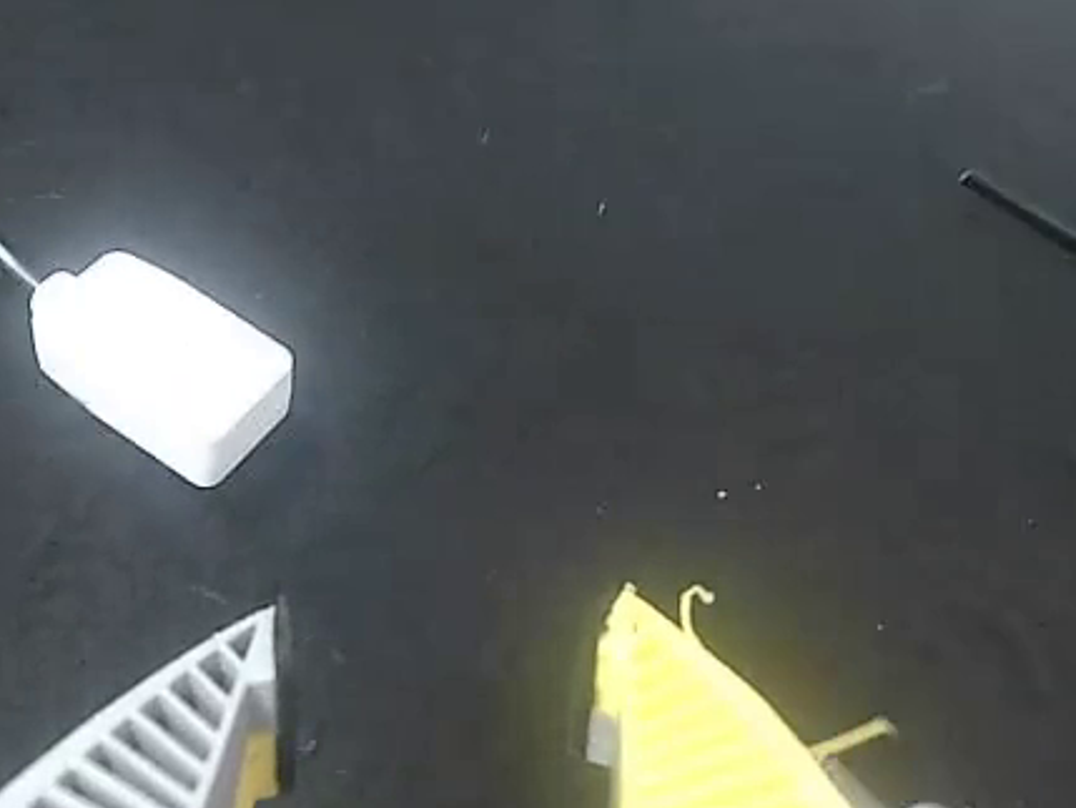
Operator: Please work out how wide the white socket block near (161, 360) is.
1. 1.7 centimeters
2. 3.3 centimeters
3. 0.9 centimeters
Robot: 2
Operator: How long is the white socket block near (161, 360) please?
1. 12.1 centimeters
2. 5.6 centimeters
Robot: 2
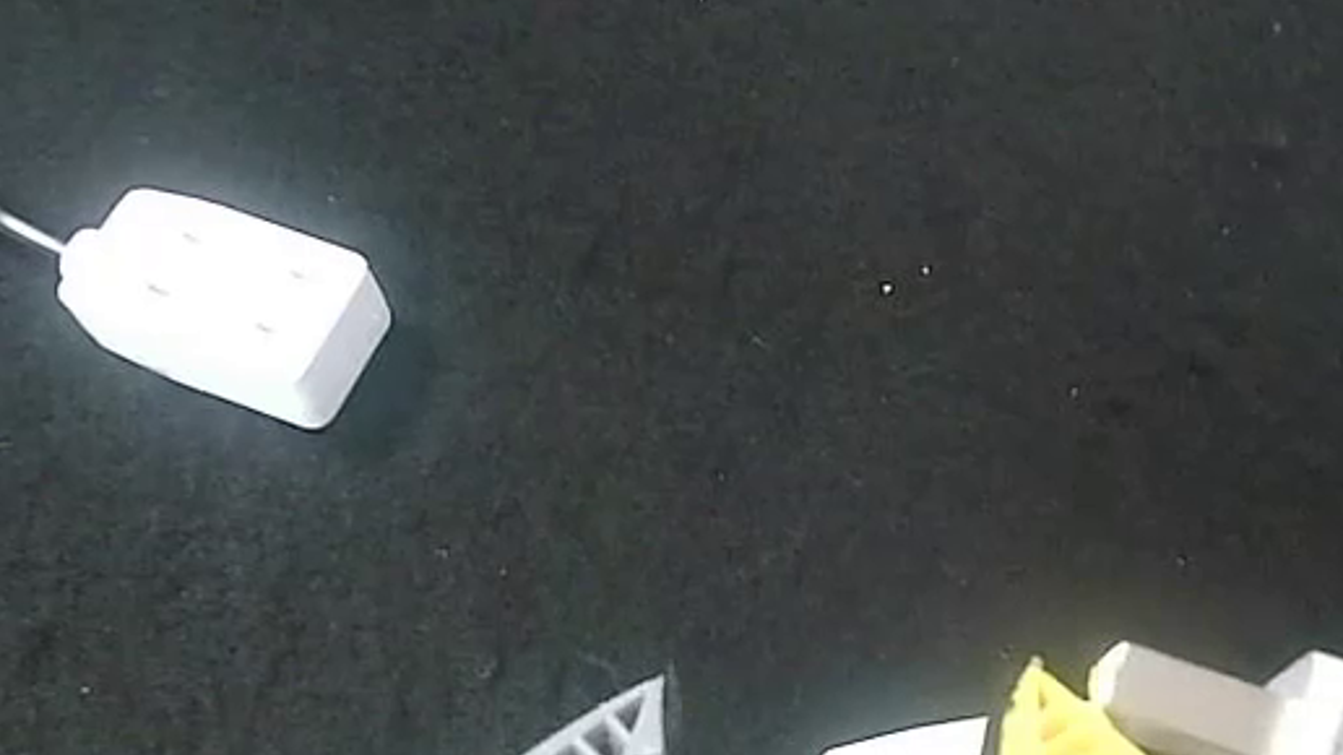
Operator: Please work out how wide the white plug near (264, 316) is.
1. 3.2 centimeters
2. 1.5 centimeters
3. 6.9 centimeters
Robot: 1
Operator: How long is the white plug near (264, 316) please?
1. 3.8 centimeters
2. 5.5 centimeters
3. 7.9 centimeters
4. 2.6 centimeters
Robot: 2
